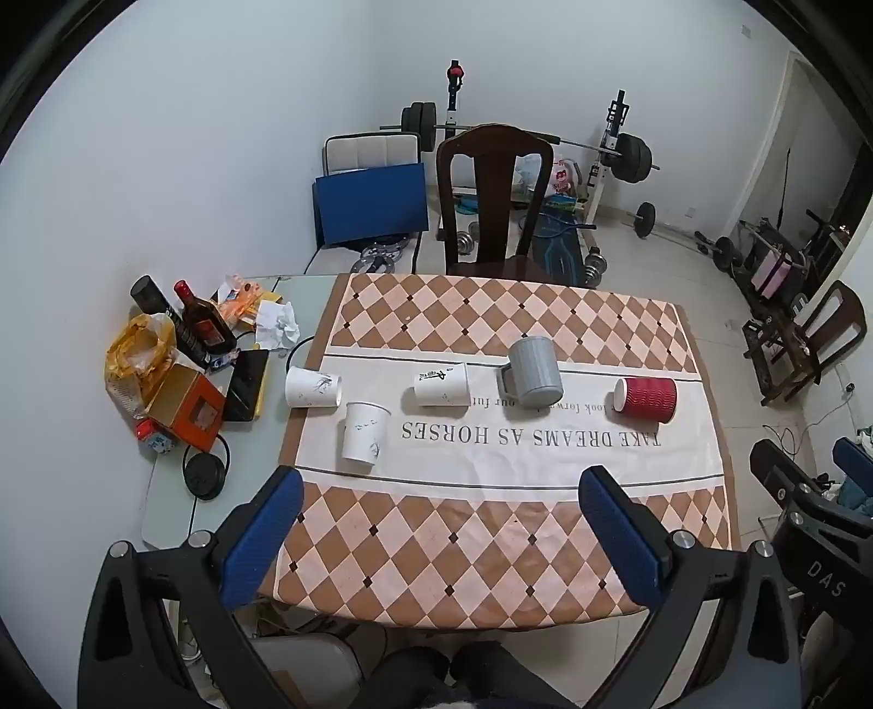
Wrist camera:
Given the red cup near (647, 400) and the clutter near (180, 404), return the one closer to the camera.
the clutter
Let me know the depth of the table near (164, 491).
0.458 meters
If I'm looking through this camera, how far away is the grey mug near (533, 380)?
0.515 meters
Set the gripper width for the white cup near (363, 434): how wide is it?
0.065 meters
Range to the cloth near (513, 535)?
0.453 meters
